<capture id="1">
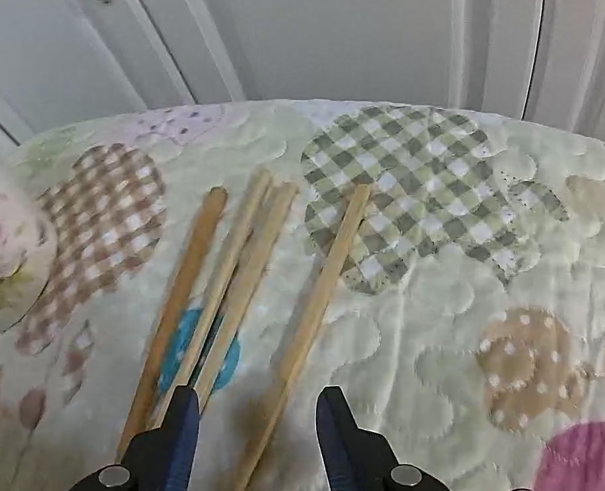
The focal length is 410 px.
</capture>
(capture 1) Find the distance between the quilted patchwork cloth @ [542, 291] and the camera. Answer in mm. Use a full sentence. The quilted patchwork cloth @ [542, 291] is at a depth of 147 mm.
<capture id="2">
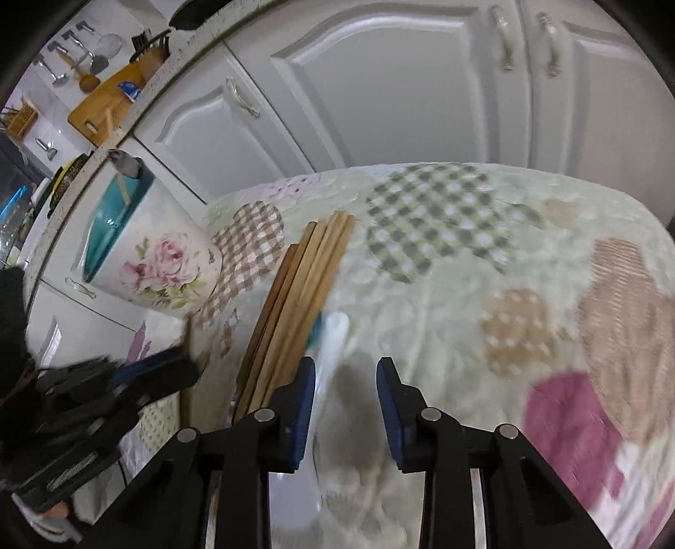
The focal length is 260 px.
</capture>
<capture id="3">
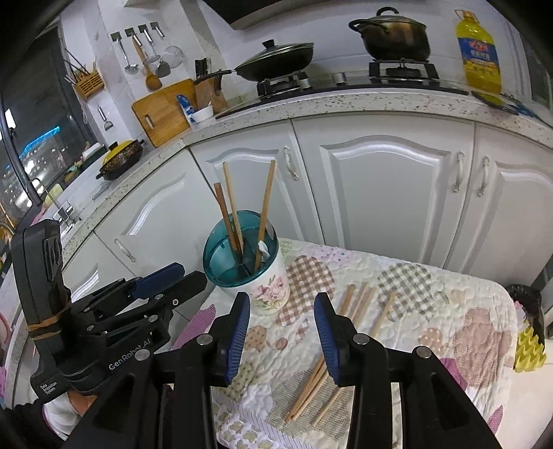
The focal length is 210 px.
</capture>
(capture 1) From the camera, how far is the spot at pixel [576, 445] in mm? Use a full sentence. Looking through the camera, the spot at pixel [576, 445] is about 114 mm away.
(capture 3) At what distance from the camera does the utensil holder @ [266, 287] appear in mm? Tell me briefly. The utensil holder @ [266, 287] sits 293 mm from the camera.
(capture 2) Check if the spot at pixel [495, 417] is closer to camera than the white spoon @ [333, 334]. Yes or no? Yes.
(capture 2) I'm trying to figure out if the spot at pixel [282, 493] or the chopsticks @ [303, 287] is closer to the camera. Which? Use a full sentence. Of the spot at pixel [282, 493] and the chopsticks @ [303, 287], the one in front from the camera's view is the spot at pixel [282, 493].
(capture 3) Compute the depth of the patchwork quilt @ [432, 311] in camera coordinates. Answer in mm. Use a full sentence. The distance between the lens and the patchwork quilt @ [432, 311] is 252 mm.
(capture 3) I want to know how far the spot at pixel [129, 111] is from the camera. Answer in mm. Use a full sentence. Measured from the camera, the spot at pixel [129, 111] is 742 mm away.
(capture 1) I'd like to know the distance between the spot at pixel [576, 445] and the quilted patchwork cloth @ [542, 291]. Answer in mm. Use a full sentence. Between the spot at pixel [576, 445] and the quilted patchwork cloth @ [542, 291], the distance is 63 mm.
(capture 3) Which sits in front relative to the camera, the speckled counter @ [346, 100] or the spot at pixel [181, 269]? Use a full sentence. Of the spot at pixel [181, 269] and the speckled counter @ [346, 100], the one nearer the lens is the spot at pixel [181, 269].
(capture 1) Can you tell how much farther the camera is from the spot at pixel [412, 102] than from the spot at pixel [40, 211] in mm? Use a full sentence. The distance from the camera to the spot at pixel [412, 102] minus the distance to the spot at pixel [40, 211] comes out to 266 mm.
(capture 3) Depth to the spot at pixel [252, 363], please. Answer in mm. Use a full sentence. The camera is separated from the spot at pixel [252, 363] by 294 mm.
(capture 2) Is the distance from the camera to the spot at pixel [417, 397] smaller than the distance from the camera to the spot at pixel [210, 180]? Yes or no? Yes.
